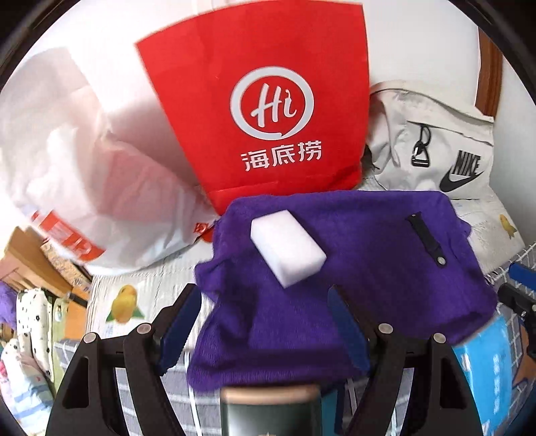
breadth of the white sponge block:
5.8cm
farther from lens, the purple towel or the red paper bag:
The purple towel
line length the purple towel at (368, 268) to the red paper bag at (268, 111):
21.0cm
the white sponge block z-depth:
21.7cm
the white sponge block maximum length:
8.6cm
